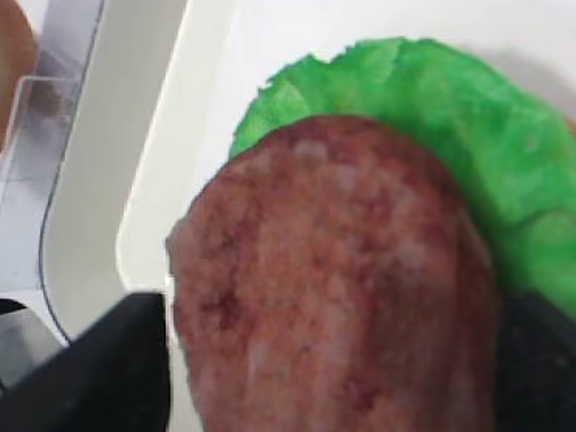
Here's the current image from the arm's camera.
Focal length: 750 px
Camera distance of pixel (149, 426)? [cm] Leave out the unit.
11.3
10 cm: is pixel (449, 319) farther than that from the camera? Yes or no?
Yes
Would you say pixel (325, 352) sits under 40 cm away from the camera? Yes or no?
Yes
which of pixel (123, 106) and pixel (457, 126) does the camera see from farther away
pixel (123, 106)
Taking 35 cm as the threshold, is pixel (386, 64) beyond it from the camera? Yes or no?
No
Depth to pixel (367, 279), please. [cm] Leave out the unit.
14.6
